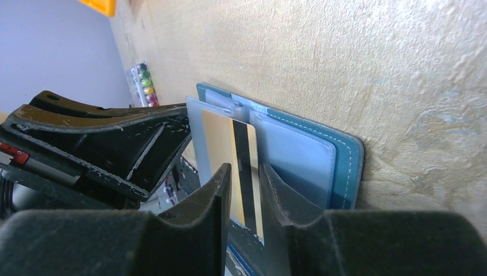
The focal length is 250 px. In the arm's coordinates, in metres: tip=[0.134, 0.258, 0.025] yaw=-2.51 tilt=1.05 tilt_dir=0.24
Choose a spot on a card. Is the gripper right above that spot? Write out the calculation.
Card: pixel (230, 138)
Spot straight below the gripper: (250, 165)
Error right in the picture: about -0.018 m
Error up in the picture: about 0.012 m
Picture right, in the arm's axes = (cos(yaw), sin(yaw)) = (cos(-2.51), sin(-2.51)) = (-0.807, -0.590)
Picture up, in the arm's axes = (-sin(yaw), cos(yaw)) = (0.590, -0.807)
Move = error right * picture right + error up * picture up = -0.018 * (-0.807, -0.590) + 0.012 * (0.590, -0.807) = (0.022, 0.001) m
New position = tip + move = (0.134, 0.258) + (0.022, 0.001) = (0.156, 0.259) m
Distance to move = sqrt(0.022^2 + 0.001^2) = 0.022 m
Lined up (within 0.02 m)? 0.022 >= 0.02, so no
